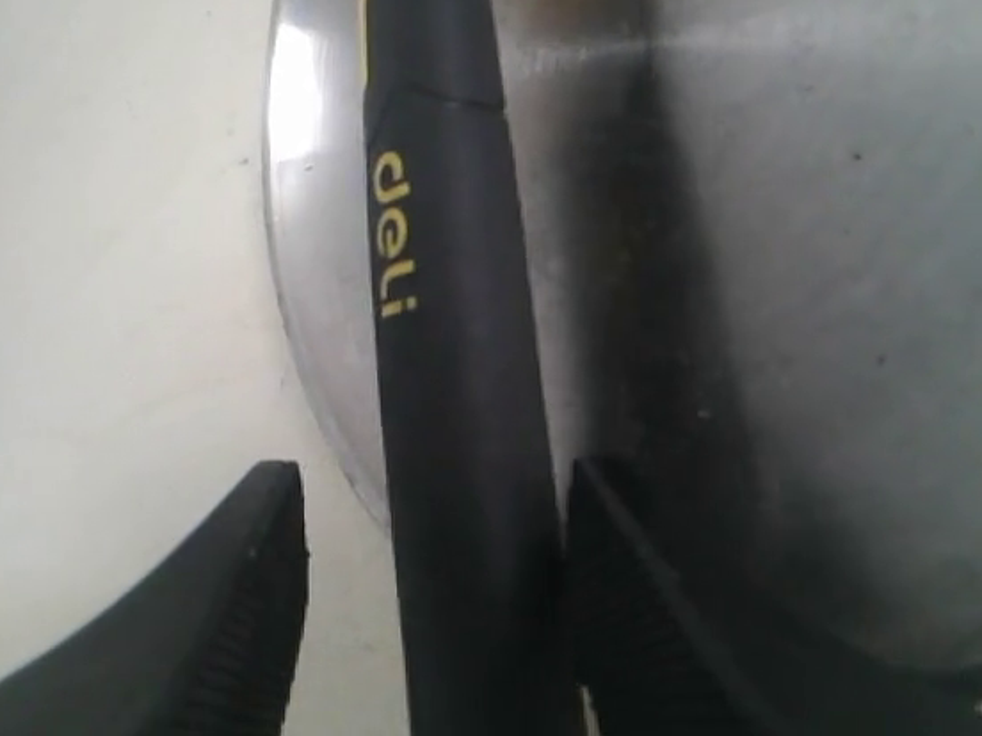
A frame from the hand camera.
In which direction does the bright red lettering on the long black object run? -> The lettering is yellow rather than red, and it runs lengthwise along the object.
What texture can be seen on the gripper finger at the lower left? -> Fine parallel ridges
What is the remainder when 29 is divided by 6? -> The remainder is 5
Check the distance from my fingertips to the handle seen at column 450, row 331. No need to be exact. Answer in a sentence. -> It measures 3 centimeters.
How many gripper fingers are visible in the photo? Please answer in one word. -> Two
